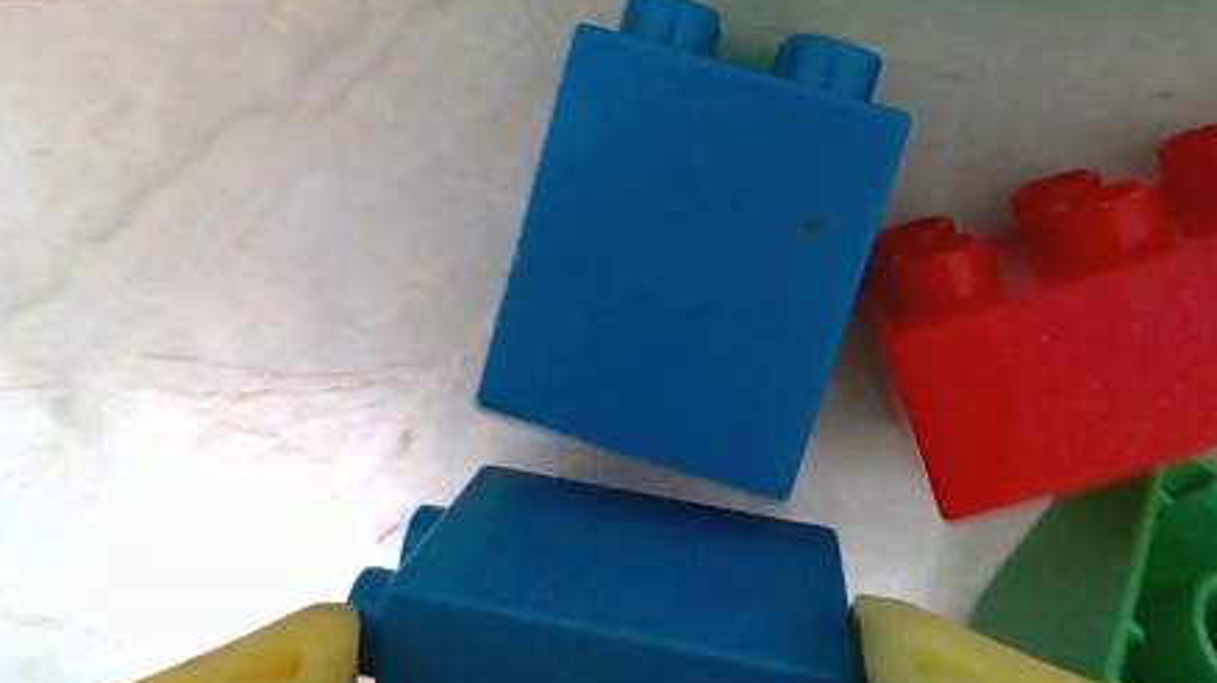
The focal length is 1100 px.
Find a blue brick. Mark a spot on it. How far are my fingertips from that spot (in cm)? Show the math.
Where the fingertips would meet: pixel (602, 670), depth ≈ 9.3 cm
Blue brick: pixel (712, 192), depth ≈ 10.0 cm
Forward = object depth - fingertip depth = 10.0 - 9.3 = 0.7 cm
Right of the fingertips ≈ 1.0 cm
Down from the fingertips ≈ -4.1 cm
Straight-line distance = √(forward² + right² + down²) = √(0.7² + 1.0² + (-4.1)²) = 4.3 cm
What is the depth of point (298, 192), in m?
0.14
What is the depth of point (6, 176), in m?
0.14
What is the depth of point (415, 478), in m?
0.14
